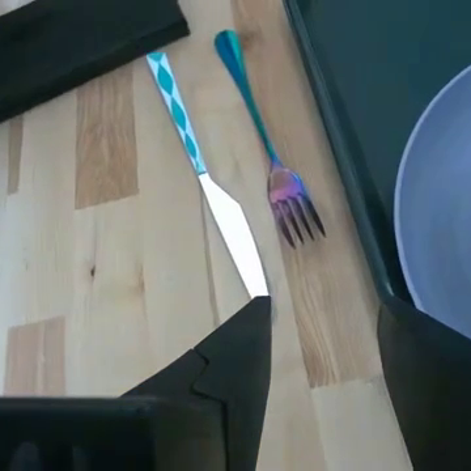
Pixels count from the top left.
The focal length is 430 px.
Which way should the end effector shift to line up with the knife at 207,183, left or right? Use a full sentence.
For alignment with the knife at 207,183, the direction of travel is left.

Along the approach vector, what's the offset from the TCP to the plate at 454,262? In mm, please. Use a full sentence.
The approach-axis offset between the TCP and the plate at 454,262 is 119 mm.

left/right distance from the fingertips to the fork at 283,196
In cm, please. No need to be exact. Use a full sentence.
The lateral shift required before the jaws line up with the fork at 283,196 is 1 cm left.

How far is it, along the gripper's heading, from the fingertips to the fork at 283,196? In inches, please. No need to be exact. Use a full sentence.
Depth-wise, along the approach, the fork at 283,196 lies in front of the fingers by 7 in.

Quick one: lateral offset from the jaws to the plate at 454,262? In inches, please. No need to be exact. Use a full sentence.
Relative to the jaws, the side-to-side position of the plate at 454,262 is 3 in right.

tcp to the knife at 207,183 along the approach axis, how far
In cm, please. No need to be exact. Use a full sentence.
Projected onto the approach axis, the distance from the fingertips to the knife at 207,183 comes to 19 cm.

